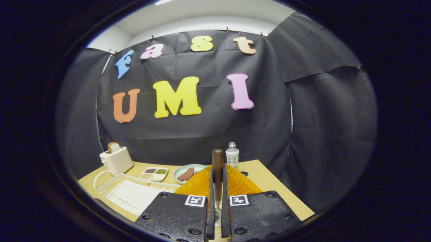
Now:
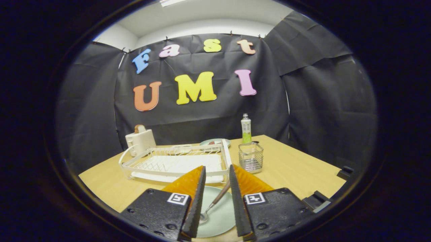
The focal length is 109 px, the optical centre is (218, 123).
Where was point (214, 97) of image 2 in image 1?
[199, 110]
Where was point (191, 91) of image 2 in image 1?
[171, 102]
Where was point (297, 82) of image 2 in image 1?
[306, 92]
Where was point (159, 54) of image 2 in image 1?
[141, 56]
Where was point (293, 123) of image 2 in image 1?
[295, 142]
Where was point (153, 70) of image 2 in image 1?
[133, 74]
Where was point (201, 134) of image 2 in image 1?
[182, 156]
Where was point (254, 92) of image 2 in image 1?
[250, 104]
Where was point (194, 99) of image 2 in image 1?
[174, 112]
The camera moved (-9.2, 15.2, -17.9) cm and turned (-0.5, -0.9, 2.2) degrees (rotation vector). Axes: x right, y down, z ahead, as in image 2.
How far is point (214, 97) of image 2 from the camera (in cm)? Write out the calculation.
Same point in image 1: (199, 110)
Lens distortion: too large to triangulate
Depth ~ 88.8 cm
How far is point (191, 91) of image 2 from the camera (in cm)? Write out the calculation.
Same point in image 1: (171, 102)
Lens distortion: too large to triangulate
Depth ~ 86.4 cm
